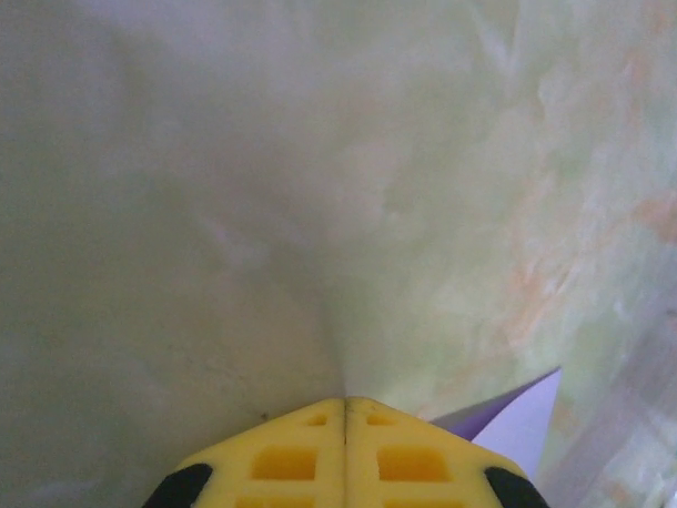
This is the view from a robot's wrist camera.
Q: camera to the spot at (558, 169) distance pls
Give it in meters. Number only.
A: 0.115
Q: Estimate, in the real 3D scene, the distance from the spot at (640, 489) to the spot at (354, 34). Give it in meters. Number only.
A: 0.348
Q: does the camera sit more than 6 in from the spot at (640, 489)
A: yes
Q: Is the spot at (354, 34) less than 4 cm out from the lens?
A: no
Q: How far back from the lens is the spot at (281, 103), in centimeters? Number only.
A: 6.6
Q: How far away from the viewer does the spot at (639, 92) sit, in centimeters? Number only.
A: 12.8
